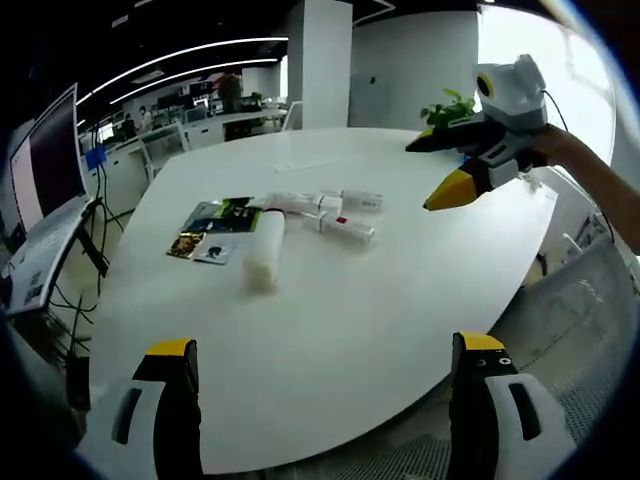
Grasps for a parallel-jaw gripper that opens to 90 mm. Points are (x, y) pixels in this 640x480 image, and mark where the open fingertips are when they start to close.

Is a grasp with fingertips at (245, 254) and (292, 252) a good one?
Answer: Yes

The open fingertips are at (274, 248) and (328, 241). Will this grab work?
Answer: No

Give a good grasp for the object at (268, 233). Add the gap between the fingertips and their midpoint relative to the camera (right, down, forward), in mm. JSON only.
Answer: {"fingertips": [[242, 248], [297, 248]], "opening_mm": 83, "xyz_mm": [-81, 11, 304]}

